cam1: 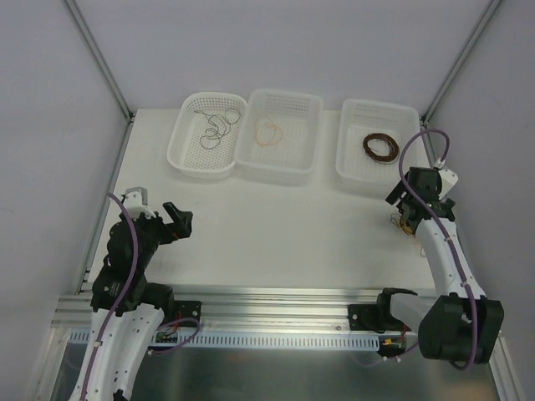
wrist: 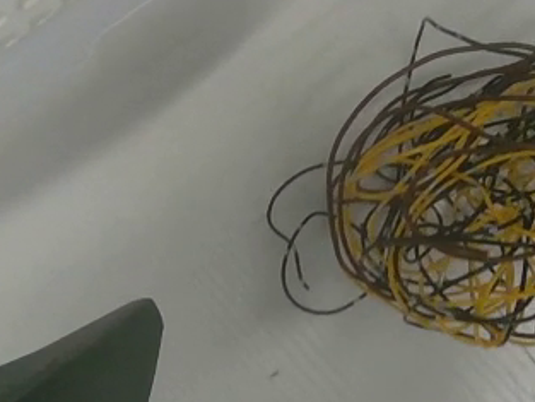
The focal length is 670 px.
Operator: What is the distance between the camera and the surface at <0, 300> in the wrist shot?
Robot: 29.0 cm.
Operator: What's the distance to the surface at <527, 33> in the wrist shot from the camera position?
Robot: Around 25.3 cm.
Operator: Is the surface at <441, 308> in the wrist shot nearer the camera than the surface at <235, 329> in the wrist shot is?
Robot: yes
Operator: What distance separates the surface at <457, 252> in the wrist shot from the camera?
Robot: 21.9 cm or so.
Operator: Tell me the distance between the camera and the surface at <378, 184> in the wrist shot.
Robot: Maybe 23.6 cm.
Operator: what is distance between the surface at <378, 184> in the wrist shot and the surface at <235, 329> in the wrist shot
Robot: 8.7 cm
